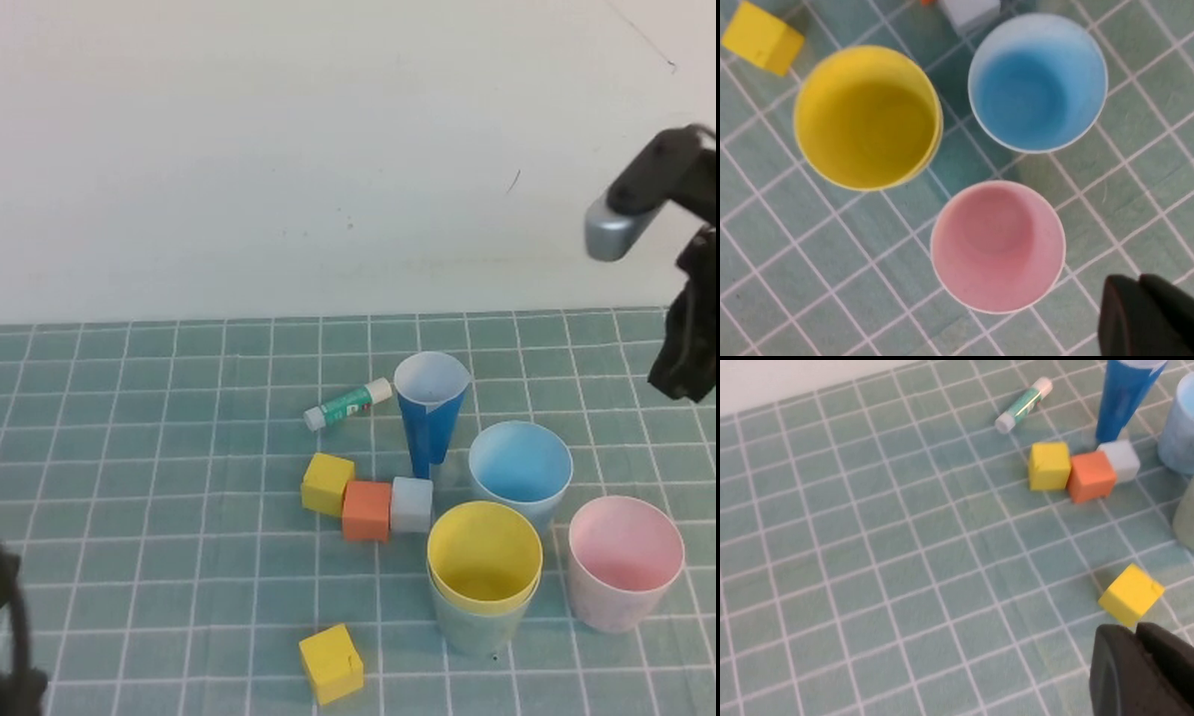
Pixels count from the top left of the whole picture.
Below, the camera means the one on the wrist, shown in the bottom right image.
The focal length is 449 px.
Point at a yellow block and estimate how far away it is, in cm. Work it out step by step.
Position in the image: (1133, 593)
Opposite edges: (1112, 616), (1149, 575)
Size in the image = √((1149 − 1112)² + (616 − 575)²) = 55 px
Actual size ≈ 5.0 cm
Distance from the camera = focal length × actual size / size in the image = 449 × 5.0 / 55 = 40.8 cm
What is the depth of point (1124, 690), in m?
0.083
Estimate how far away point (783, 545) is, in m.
0.472
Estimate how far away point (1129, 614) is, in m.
0.393
